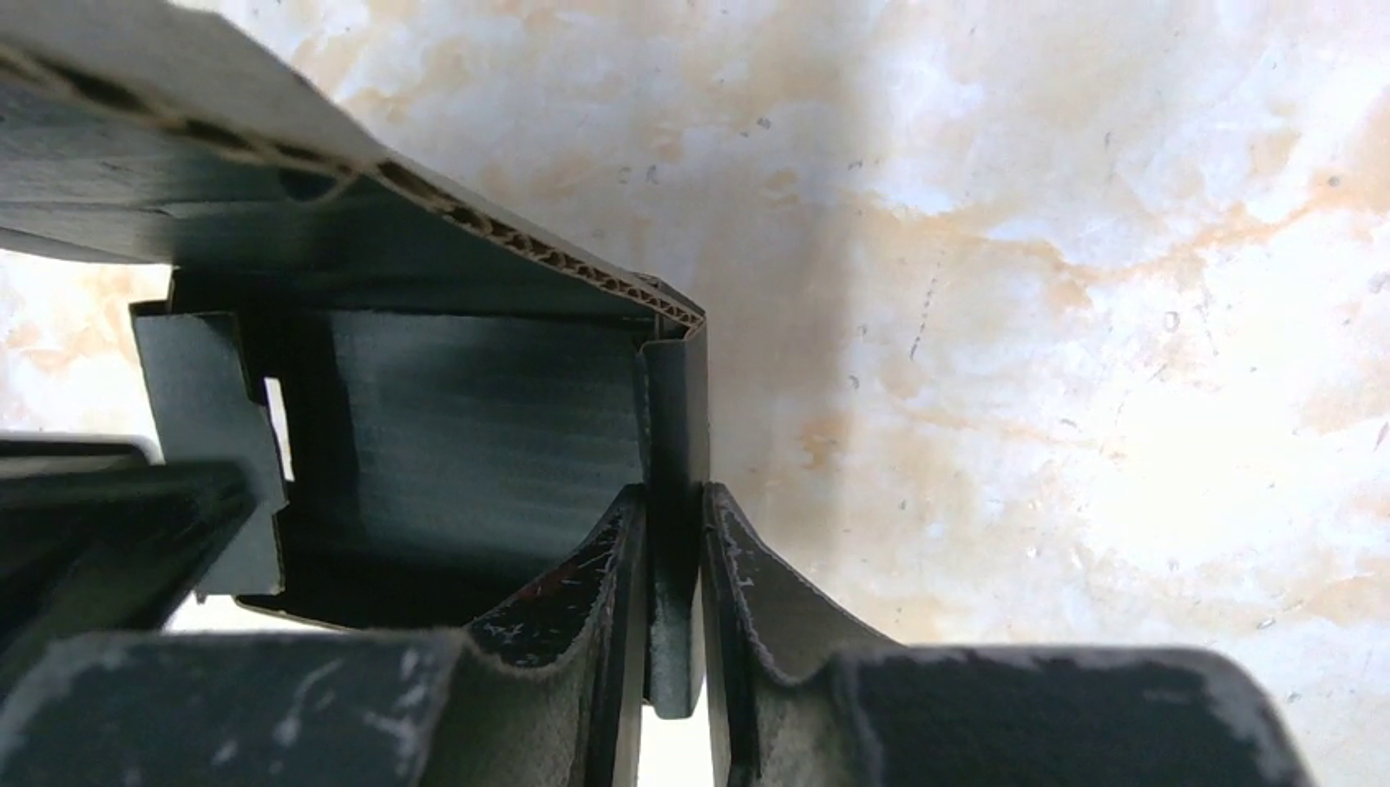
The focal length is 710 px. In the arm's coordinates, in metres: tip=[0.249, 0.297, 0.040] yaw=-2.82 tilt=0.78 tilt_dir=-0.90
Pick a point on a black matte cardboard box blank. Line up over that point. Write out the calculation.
Black matte cardboard box blank: pixel (484, 364)
Where the gripper would land: (713, 466)
Gap right in the image ≈ -0.044 m
Gap up in the image ≈ 0.026 m
Image right, in the arm's axes = (cos(yaw), sin(yaw)) = (cos(-2.82), sin(-2.82)) = (-0.949, -0.316)
Image up, in the arm's axes = (-sin(yaw), cos(yaw)) = (0.316, -0.949)
Move = gap right · image right + gap up · image up = -0.044 · (-0.949, -0.316) + 0.026 · (0.316, -0.949) = (0.050, -0.011) m
Target = tip + move = (0.249, 0.297) + (0.050, -0.011) = (0.299, 0.286) m
Distance to move = √(0.050² + (-0.011)²) = 0.051 m
Already lined up (within 0.02 m)? 0.051 ≥ 0.02, so no
